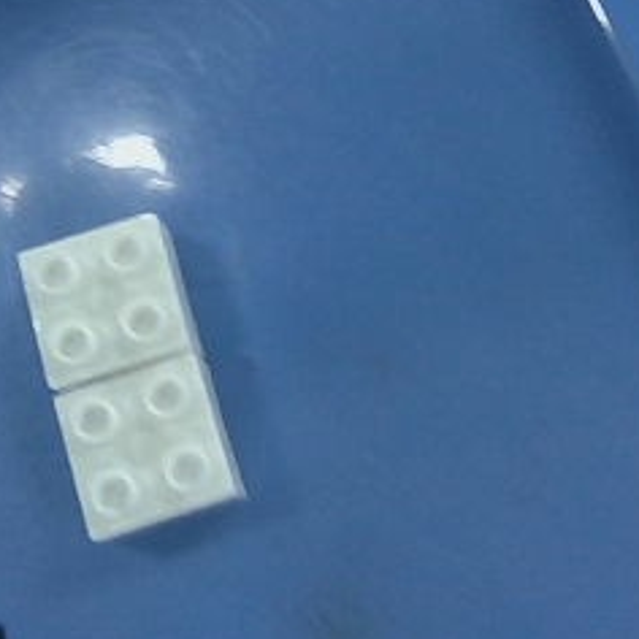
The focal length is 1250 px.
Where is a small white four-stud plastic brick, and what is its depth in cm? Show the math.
Position in the image: (115, 331)
Endpoints: (83, 234), (167, 517)
Size in the image = √((167 − 83)² + (517 − 234)²) = 295 px
Physical size ≈ 6.3 cm
Distance from the camera = focal length × physical size / size in the image = 1250 × 6.3 / 295 = 26.7 cm
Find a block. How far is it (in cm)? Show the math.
Position in the image: (144, 434)
Endpoints: (71, 470), (220, 423)
Size in the image = √((220 − 71)² + (470 − 423)²) = 156 px
Physical size ≈ 3.3 cm
Distance from the camera = focal length × physical size / size in the image = 1250 × 3.3 / 156 = 26.4 cm
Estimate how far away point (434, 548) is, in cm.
27.1
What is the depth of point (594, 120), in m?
0.29
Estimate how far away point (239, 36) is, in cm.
30.7
